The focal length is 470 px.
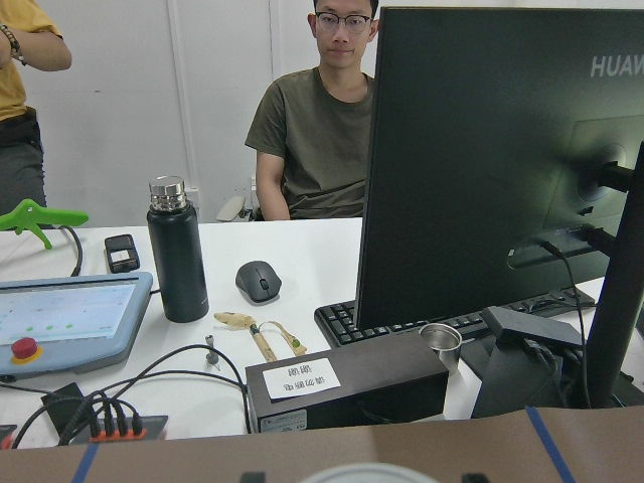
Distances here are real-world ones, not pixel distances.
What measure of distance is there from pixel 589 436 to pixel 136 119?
2.149m

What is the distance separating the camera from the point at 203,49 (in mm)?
2018

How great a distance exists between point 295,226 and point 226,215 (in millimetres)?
416

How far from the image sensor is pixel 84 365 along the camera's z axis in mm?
624

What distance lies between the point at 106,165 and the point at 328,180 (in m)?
1.350

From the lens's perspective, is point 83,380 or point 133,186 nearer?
point 83,380

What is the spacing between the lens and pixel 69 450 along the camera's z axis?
404mm

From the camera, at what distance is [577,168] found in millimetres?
482

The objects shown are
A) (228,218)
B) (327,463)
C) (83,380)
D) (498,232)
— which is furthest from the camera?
(228,218)

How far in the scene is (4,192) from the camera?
1205mm

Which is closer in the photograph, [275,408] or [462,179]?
[462,179]

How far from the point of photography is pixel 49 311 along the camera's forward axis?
2.357ft

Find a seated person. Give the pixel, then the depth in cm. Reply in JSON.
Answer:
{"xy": [322, 131], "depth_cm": 136.1}

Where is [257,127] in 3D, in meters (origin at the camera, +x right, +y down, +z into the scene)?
(-0.195, -0.333, 1.376)

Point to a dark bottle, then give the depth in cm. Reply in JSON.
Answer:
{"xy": [176, 252], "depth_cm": 68.4}

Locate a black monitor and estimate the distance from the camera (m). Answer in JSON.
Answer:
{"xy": [503, 162], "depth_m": 0.448}

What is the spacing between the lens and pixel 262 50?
204.6cm

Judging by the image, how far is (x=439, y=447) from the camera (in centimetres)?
40.6

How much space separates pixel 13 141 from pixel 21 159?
88 millimetres

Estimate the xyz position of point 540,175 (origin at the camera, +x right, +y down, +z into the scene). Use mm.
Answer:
(221, -65, 472)
